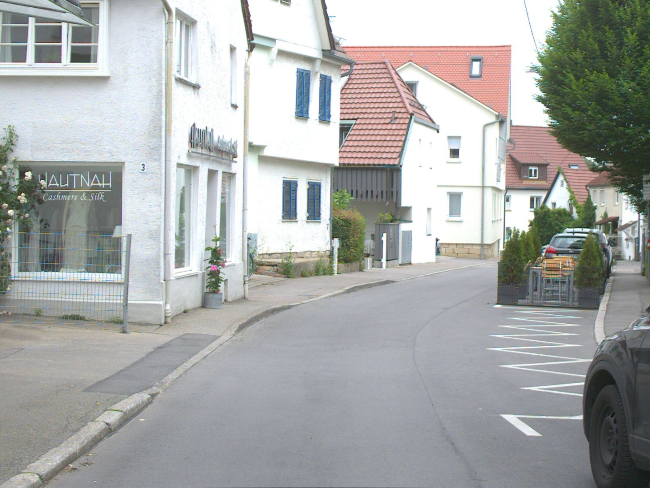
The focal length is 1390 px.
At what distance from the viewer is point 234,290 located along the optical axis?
24.7 m

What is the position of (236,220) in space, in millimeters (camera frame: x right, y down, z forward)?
(-1670, -438, 26178)

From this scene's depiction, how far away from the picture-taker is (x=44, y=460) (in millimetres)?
8761

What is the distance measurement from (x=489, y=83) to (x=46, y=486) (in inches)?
2832

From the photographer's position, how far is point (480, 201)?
238 ft

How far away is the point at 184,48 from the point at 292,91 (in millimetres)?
16480

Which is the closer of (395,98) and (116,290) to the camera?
(116,290)

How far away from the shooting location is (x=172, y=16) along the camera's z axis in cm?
1981

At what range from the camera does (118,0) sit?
19804 millimetres

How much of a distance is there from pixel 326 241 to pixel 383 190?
14.4 meters

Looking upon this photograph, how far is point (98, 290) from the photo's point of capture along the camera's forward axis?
2004 centimetres

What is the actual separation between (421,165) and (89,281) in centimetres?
3469

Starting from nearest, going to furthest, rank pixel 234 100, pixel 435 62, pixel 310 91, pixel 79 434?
pixel 79 434 < pixel 234 100 < pixel 310 91 < pixel 435 62

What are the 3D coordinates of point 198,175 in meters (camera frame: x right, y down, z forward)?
(-2.04, -1.09, 22.37)

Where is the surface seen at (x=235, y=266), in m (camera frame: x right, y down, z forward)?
(-1.48, 0.37, 22.84)

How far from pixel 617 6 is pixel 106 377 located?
24147 millimetres

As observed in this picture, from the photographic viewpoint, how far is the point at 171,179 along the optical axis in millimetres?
19912

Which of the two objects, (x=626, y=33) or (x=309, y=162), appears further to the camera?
(x=309, y=162)

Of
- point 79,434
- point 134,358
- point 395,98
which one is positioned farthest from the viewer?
point 395,98

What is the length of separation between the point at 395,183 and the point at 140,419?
138ft

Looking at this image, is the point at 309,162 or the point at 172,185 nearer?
the point at 172,185

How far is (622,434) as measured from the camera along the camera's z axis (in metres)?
8.05

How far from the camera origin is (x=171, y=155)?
1994cm
